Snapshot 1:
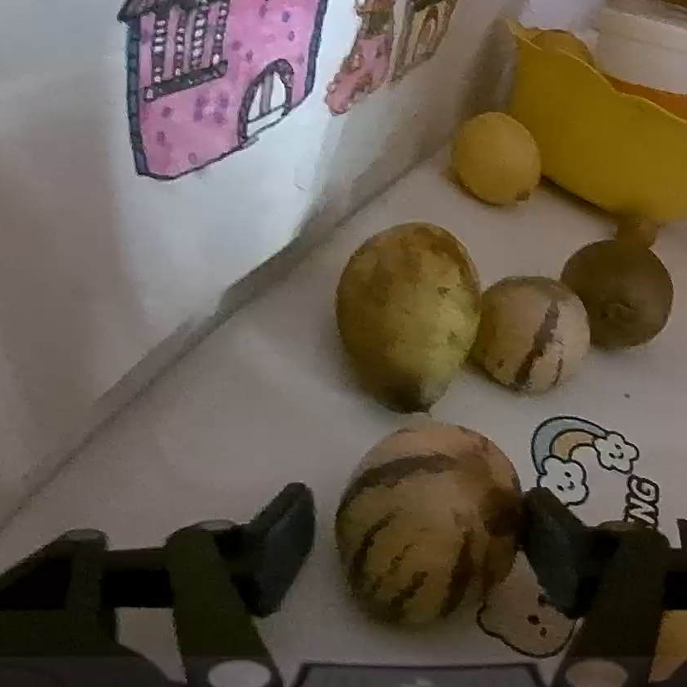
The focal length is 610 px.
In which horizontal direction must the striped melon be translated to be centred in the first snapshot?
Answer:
Left.
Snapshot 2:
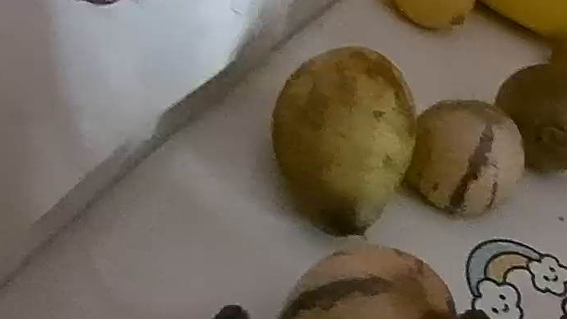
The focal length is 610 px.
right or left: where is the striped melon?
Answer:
Right.
